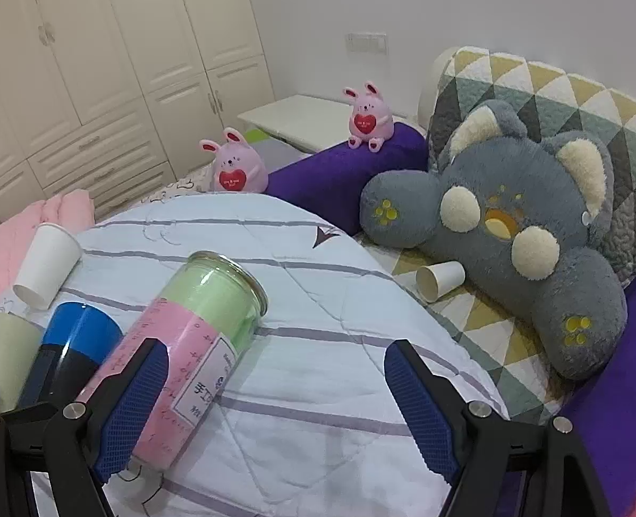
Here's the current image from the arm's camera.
please estimate depth for the spot at pixel (436, 436)
A rough figure will do. Don't use digits. seventy-five millimetres
Along the viewing direction, how far away is the spot at pixel (445, 188)? A rough figure will do. Don't use digits. six hundred thirty-one millimetres
How much farther from the viewer is the spot at pixel (66, 109) than the spot at pixel (501, 49)? A rough figure will do. Don't use digits. five hundred ninety-four millimetres
Between the spot at pixel (259, 184) and the spot at pixel (112, 227), which is at greater depth? the spot at pixel (259, 184)
Next, the distance between the spot at pixel (501, 49) and the spot at pixel (112, 227). A rough figure will do. Don't use digits. nine hundred eighty-nine millimetres
Distance of the spot at pixel (477, 447) from the lens? A rough figure will do. Don't use digits. sixty-one millimetres
